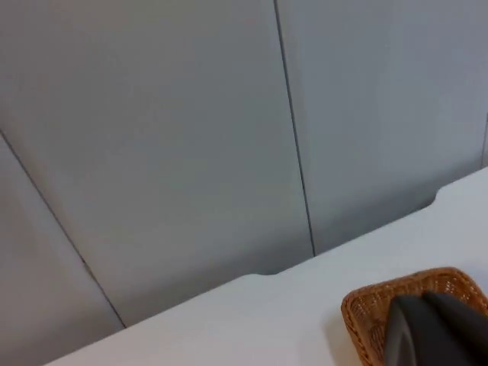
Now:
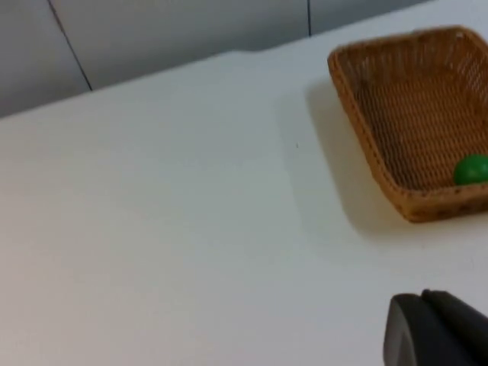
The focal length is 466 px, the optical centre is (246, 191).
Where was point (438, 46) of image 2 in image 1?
[437, 285]
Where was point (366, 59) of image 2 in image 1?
[375, 301]
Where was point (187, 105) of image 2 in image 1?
[214, 343]
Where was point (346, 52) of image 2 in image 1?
[357, 298]
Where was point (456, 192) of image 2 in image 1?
out of view
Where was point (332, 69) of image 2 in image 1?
[346, 318]
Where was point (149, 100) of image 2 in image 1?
[177, 336]
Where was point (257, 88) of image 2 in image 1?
[277, 319]
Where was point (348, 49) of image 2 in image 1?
[358, 295]
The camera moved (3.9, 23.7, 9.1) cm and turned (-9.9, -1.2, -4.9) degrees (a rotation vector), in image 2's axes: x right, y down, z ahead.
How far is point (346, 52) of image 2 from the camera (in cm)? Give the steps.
In image 1: (357, 298)
Lens distortion: small
Corrected for the turn = (357, 298) rotated by (9.9, 1.2, 4.9) degrees = (358, 225)
Shift in y = 225 − 52 = 173 px
Pixels from centre = 225 − 191 = 34 px
Depth = (focal length × move down − pixels from centre × move ahead) / shift = (466 × 23.7 − 34 × 9.1) / 173 = (11044.2 − 309.4) / 173 = 10734.8 / 173 = 62.1 cm
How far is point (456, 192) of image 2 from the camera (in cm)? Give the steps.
In image 1: out of view, so can't triangulate
Estimated depth ≈ 46.1 cm
